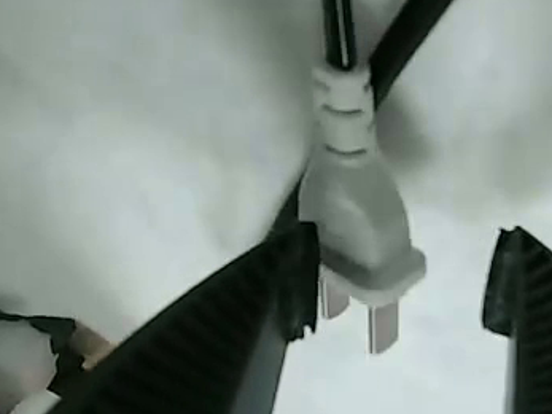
Q1. What's the camera's distance to the white two-prong plug at pixel x=355, y=233?
A1. The white two-prong plug at pixel x=355, y=233 sits about 4.7 in away.

Q2. Please report the distance between the lens and point x=85, y=115.
A2. 5.8 in, roughly.

Q3. in the picture how much farther away point x=40, y=150 is than point x=225, y=322
A3. Close to 2.1 in.

Q4. For the log: distance between point x=85, y=115 and point x=134, y=126?
A4. They're about 0.4 in apart.

Q5. What's the straight distance from point x=549, y=118 over to the white two-prong plug at pixel x=355, y=233?
A5. My estimate is 1.4 in.

Q6. what is distance of point x=460, y=239 to the camera
A6. It's about 5.4 in away.

